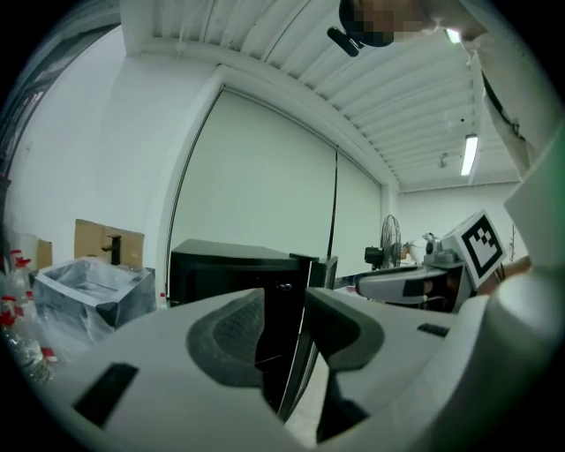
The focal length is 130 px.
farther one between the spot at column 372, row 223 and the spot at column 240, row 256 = spot at column 372, row 223
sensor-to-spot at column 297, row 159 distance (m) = 1.40
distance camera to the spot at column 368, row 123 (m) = 1.52
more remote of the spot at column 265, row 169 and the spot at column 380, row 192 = spot at column 380, row 192
